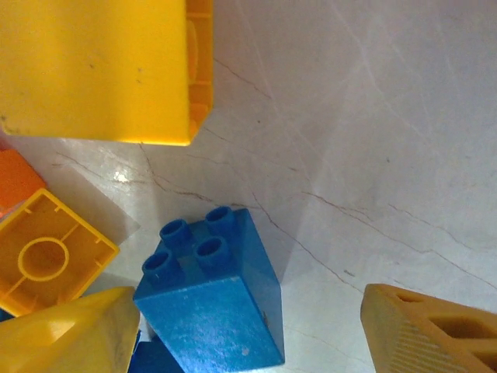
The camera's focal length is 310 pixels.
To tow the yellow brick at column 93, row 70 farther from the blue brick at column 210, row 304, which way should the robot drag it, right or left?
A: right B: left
B
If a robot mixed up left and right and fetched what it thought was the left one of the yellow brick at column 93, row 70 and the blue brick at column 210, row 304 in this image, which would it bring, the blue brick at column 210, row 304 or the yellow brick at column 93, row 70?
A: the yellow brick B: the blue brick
B
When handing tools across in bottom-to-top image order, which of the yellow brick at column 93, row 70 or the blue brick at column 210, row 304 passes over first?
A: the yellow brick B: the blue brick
B
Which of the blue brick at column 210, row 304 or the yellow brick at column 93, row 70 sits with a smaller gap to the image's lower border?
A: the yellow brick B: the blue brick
B
